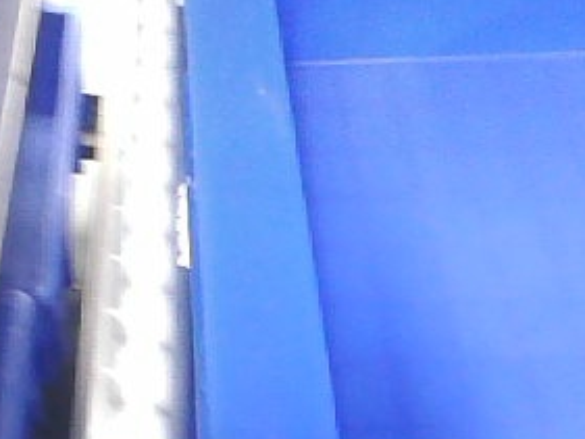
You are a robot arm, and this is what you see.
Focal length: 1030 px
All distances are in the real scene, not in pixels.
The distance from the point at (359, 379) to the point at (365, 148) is 4 inches.
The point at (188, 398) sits 15 inches from the camera.
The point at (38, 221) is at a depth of 18 inches.
